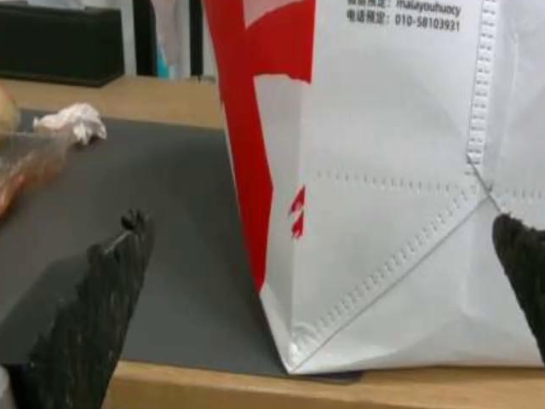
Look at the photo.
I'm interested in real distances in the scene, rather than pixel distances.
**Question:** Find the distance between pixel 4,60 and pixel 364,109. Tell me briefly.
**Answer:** roughly 77.3 cm

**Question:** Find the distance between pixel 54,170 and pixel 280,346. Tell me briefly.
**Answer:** roughly 32.2 cm

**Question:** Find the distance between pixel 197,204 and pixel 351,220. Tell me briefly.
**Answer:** roughly 24.3 cm

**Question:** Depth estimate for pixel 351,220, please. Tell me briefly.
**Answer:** Roughly 22.7 cm.

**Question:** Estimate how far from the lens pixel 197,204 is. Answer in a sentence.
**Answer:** The camera is 43.7 cm from pixel 197,204.

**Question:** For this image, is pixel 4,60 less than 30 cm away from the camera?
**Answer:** no

